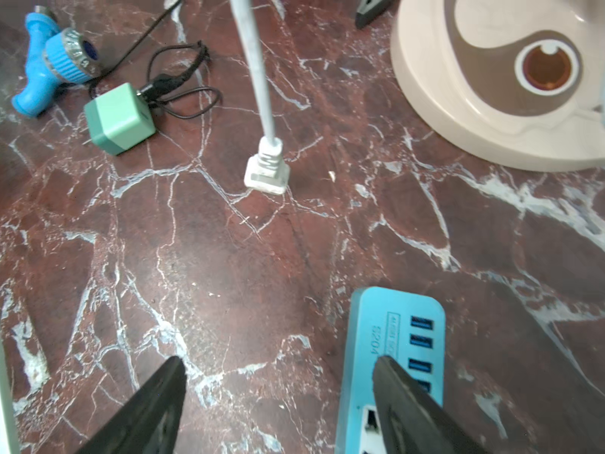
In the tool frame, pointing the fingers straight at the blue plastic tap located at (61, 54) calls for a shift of 0.20 metres to the left and 0.11 metres up.
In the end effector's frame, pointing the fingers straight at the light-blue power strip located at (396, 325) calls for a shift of 0.07 metres to the right and 0.03 metres down.
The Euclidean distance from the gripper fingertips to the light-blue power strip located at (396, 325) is 0.09 metres.
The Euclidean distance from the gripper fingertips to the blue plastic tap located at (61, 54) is 0.30 metres.
